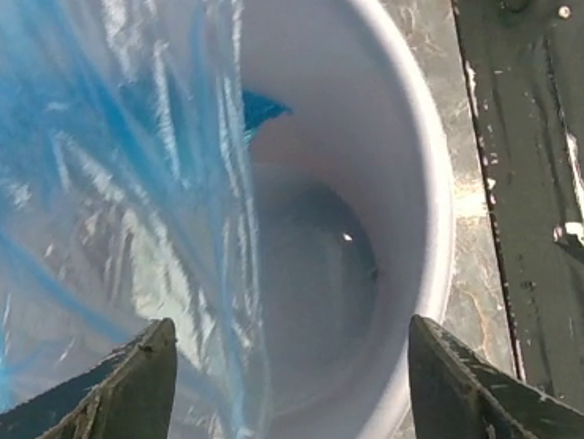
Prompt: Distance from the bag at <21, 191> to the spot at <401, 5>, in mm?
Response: 365 mm

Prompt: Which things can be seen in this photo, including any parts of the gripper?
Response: blue plastic bag, white bin, two black gripper fingers

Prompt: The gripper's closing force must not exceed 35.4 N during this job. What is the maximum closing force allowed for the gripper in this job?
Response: The gripper's closing force may be at most 35.4 N.

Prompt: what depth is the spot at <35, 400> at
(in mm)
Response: 95 mm

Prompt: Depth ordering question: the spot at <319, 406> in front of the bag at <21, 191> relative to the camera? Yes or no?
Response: No

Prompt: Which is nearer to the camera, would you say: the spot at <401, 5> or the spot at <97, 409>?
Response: The spot at <97, 409>

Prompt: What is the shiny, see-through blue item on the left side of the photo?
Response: a plastic bag

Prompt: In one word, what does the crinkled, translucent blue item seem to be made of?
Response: plastic

